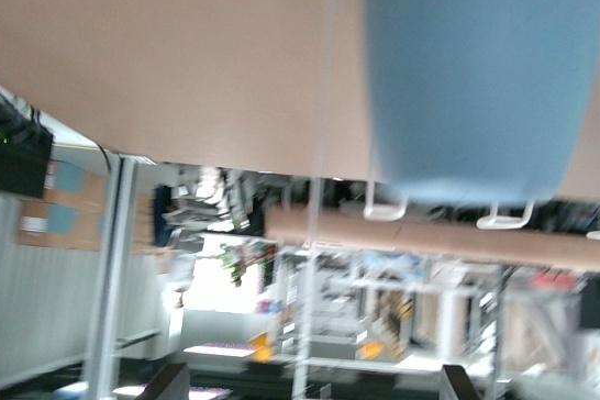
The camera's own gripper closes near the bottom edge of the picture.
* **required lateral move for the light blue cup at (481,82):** Right.
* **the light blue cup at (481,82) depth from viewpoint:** 13.4 cm.
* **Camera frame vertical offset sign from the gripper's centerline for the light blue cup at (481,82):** Up.
